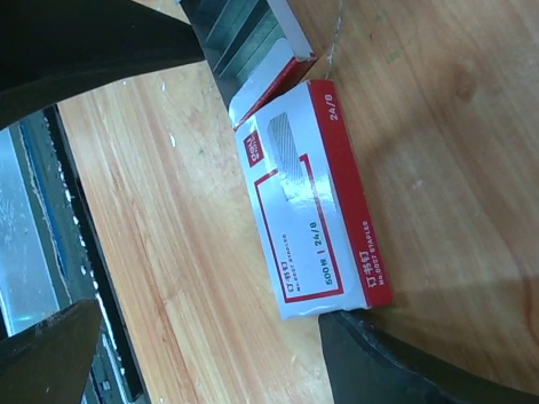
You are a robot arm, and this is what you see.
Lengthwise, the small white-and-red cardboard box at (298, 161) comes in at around 6.7 cm.
